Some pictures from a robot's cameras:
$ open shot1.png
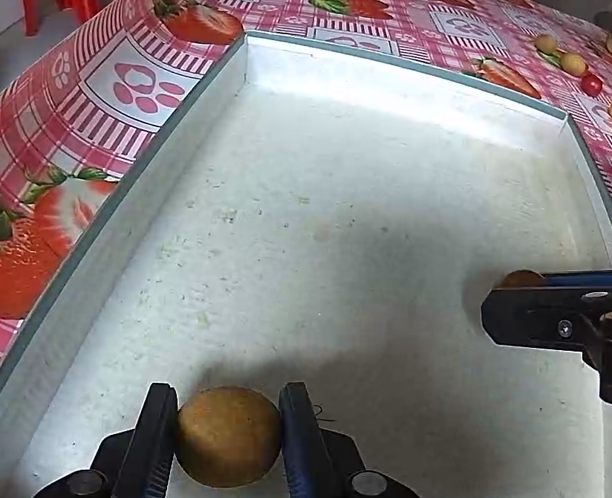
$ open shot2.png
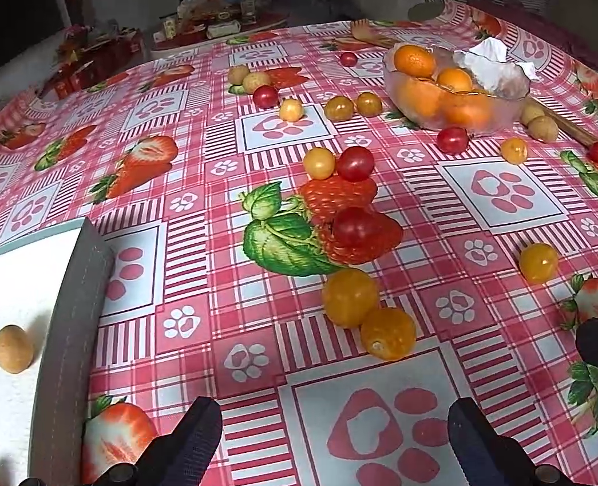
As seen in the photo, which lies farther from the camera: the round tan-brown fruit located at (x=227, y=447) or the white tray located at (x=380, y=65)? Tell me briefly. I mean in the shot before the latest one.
The white tray is further away.
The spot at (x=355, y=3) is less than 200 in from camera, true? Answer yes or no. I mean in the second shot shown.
yes
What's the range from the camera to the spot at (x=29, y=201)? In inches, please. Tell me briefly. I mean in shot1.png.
Depth: 6.7 in.
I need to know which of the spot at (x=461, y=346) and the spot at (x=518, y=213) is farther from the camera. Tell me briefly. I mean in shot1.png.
That would be the spot at (x=518, y=213).
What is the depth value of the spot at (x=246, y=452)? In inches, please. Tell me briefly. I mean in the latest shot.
Roughly 4.6 in from the viewpoint.
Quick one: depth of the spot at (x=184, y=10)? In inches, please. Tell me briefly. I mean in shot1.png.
The depth is 13.0 in.
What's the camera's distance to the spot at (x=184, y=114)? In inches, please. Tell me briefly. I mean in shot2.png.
13.0 in.
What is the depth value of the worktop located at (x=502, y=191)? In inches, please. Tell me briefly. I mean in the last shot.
Estimated at 8.1 in.
